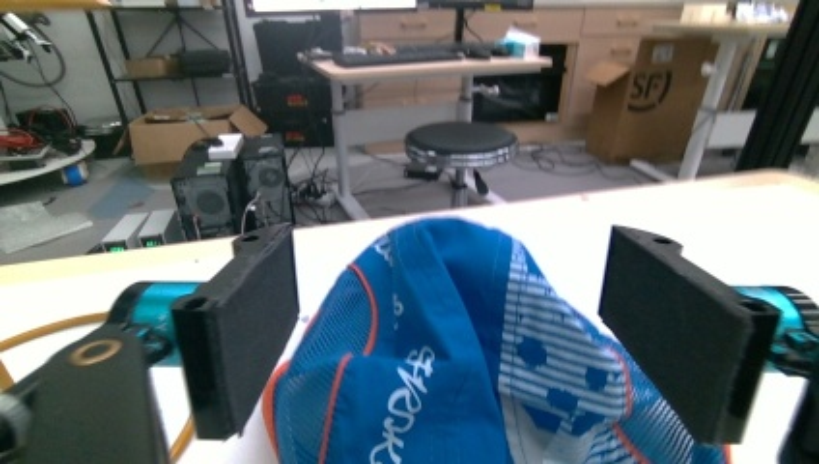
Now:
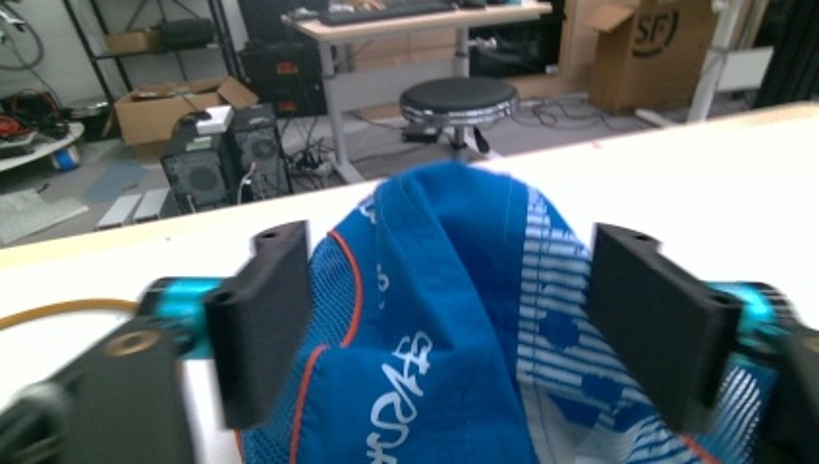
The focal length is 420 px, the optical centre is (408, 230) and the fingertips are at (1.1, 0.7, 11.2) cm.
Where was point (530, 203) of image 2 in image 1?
[513, 253]
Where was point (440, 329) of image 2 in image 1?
[441, 345]
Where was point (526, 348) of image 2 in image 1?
[506, 366]
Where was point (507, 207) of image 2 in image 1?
[495, 256]
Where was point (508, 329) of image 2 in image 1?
[493, 350]
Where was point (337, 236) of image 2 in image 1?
[356, 269]
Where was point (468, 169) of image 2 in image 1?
[467, 223]
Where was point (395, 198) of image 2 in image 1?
[409, 243]
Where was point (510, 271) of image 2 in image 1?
[496, 305]
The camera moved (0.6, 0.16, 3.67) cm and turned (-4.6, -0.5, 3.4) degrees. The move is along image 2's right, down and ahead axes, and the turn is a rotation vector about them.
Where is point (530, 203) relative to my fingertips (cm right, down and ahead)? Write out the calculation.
In image 1: (513, 253)
Lens distortion: small
With the camera's turn undone = (513, 253) rotated by (4.6, 0.5, -3.4) degrees = (517, 213)
Parallax in x = 517 − 530 = -13 px
Pixels from centre = 517 − 408 = 109 px
Depth = (focal length × move right − pixels from centre × move ahead) / parallax = (420 × 0.6 − 109 × 3.67) / (-13) = (252 − 400.03) / (-13) = -148.03 / (-13) = 11.4 cm
Right of the camera = (x − centre x) × depth / focal length = (530 − 408) × 11.4 / 420 = 3.3 cm
Down from the camera = (y − centre y) × depth / focal length = (203 − 230) × 11.4 / 420 = -0.7 cm
Offset = (right, down, depth) − fingertips = (3.3, -0.7, 11.4) − (1.1, 0.7, 11.2) = (2.2, -1.4, 0.2) cm
Between the fingers? maybe
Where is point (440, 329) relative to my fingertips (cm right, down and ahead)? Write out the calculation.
In image 1: (441, 345)
Lens distortion: small
With the camera's turn undone = (441, 345) rotated by (4.6, 0.5, -3.4) degrees = (450, 307)
Parallax in y = 307 − 329 = -22 px
Pixels from centre = 307 − 230 = 77 px
Depth = (focal length × move down − pixels from centre × move ahead) / parallax = (420 × 0.16 − 77 × 3.67) / (-22) = (67.2 − 282.59) / (-22) = -215.39 / (-22) = 9.8 cm
Right of the camera = (x − centre x) × depth / focal length = (440 − 408) × 9.8 / 420 = 0.7 cm
Down from the camera = (y − centre y) × depth / focal length = (329 − 230) × 9.8 / 420 = 2.3 cm
Offset = (right, down, depth) − fingertips = (0.7, 2.3, 9.8) − (1.1, 0.7, 11.2) = (-0.4, 1.6, -1.4) cm
Between the fingers? maybe
